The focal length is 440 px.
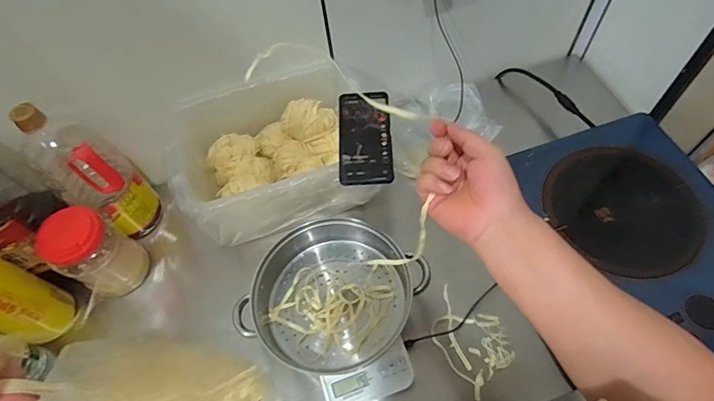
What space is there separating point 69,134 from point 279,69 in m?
0.349

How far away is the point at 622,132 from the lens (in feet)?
2.537

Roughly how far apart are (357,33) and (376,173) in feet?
1.151

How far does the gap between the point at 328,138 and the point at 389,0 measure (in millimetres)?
278

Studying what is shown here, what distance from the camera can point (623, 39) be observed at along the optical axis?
85.8 cm

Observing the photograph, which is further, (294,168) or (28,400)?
(294,168)

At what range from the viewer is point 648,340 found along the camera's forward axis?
0.360 metres

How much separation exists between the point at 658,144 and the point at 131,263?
3.061 ft

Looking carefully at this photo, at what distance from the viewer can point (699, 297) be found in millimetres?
612

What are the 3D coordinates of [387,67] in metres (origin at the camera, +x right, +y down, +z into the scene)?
(0.060, -0.264, 0.862)

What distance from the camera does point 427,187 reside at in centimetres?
45.0

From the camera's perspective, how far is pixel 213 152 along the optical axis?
772mm

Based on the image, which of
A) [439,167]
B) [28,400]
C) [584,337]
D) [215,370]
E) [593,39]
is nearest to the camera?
[28,400]

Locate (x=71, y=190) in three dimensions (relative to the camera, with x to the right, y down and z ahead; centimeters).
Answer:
(-48.1, -1.7, 73.8)

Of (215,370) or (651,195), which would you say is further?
(651,195)

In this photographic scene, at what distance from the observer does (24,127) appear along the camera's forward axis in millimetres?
594

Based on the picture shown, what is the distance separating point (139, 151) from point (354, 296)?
0.469m

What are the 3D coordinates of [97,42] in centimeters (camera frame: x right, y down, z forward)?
(-42.0, -25.6, 71.1)

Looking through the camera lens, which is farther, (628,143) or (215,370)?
(628,143)

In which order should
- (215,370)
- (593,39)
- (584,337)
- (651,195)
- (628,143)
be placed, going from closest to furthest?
(584,337) → (215,370) → (651,195) → (628,143) → (593,39)

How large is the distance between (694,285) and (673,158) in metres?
0.224

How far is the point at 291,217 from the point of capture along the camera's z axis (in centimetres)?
70.6

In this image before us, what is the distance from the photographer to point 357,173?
2.058 feet
